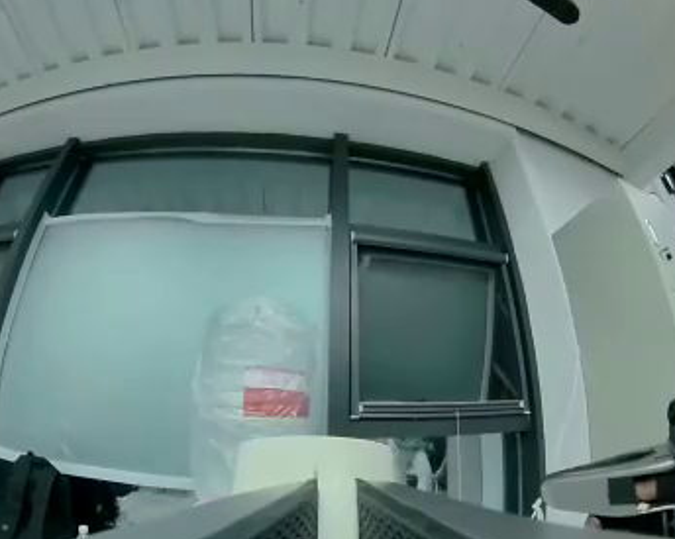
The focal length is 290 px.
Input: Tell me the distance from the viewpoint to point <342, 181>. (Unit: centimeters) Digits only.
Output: 152.5
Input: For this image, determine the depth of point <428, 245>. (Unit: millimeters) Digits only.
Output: 1399
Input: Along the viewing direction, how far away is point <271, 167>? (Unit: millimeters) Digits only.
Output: 1729
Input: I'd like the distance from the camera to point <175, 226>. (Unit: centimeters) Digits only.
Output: 139.1
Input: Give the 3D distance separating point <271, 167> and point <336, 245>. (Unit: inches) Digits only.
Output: 29.4
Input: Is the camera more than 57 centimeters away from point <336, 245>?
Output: Yes
